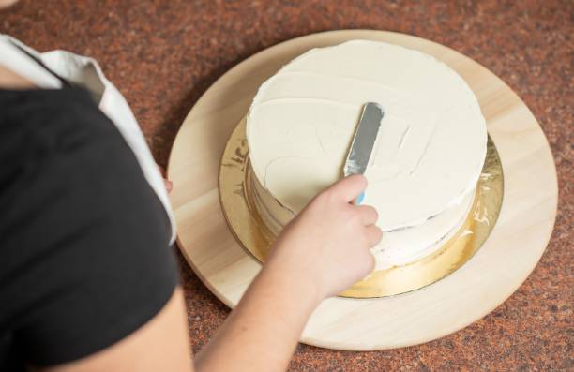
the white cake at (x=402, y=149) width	22.6 centimetres
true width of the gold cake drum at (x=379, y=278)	26.4 centimetres
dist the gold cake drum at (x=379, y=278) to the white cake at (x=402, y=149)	12.5 centimetres
